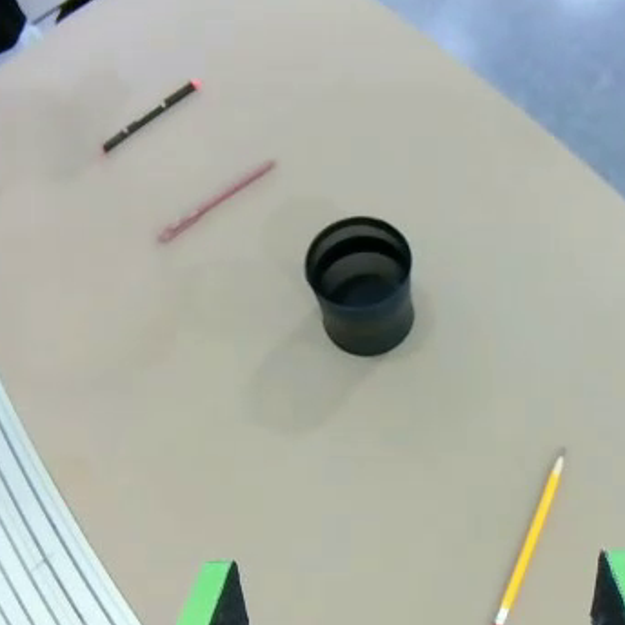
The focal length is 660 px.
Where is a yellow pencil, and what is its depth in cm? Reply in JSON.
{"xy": [556, 473], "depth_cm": 53.5}
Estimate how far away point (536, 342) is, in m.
0.576
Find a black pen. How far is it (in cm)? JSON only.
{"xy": [188, 88], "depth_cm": 67.9}
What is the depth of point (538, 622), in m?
0.501
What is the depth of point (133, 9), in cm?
74.5
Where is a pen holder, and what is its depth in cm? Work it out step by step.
Position in the image: (358, 264)
Opposite edges: (357, 217), (361, 355)
Apparent size = √((361 − 357)² + (355 − 217)²) = 138 px
Actual size ≈ 11.8 cm
Distance = focal length × actual size ÷ apparent size = 660 × 11.8 ÷ 138 = 56.4 cm
